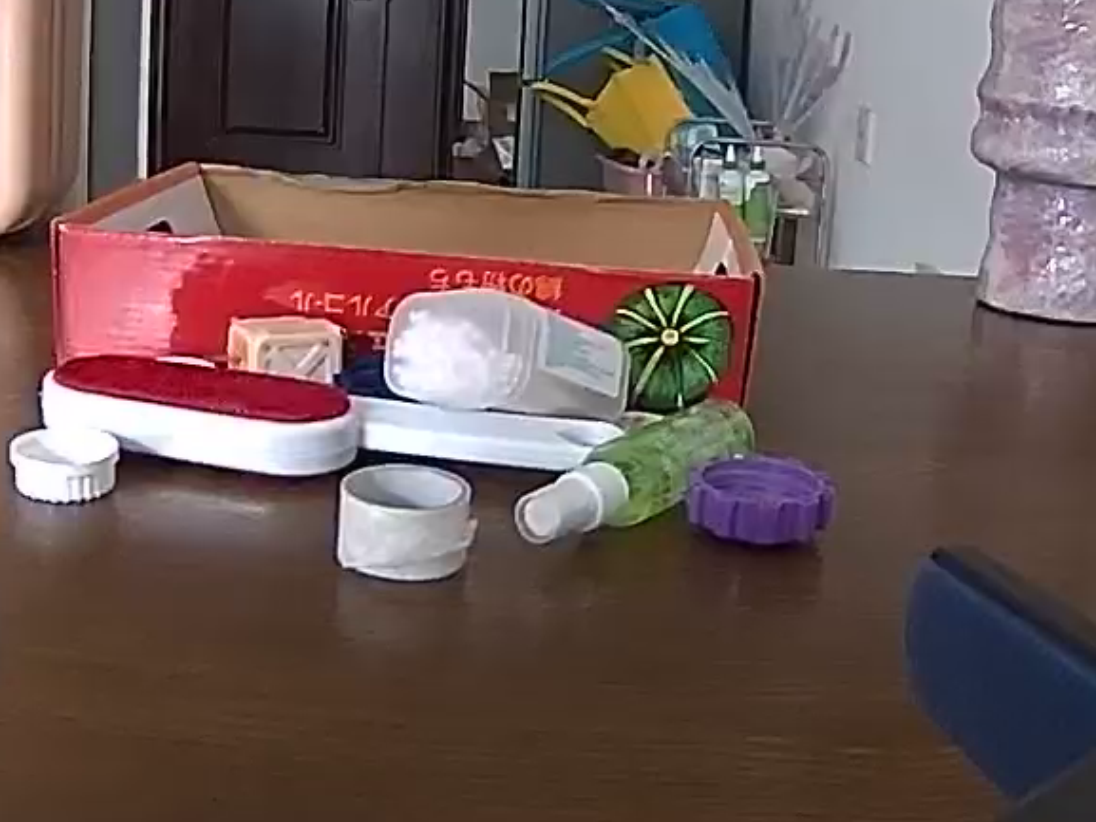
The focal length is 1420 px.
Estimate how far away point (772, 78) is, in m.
3.10
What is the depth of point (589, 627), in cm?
42.7
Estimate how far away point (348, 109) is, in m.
5.28
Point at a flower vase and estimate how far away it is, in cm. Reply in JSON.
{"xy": [1085, 29], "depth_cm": 83.3}
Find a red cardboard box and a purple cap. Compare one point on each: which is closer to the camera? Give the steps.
Red cardboard box: at (187, 253), depth ≈ 64.4 cm
Purple cap: at (768, 500), depth ≈ 49.2 cm
Comparison: 49.2 < 64.4
Answer: purple cap
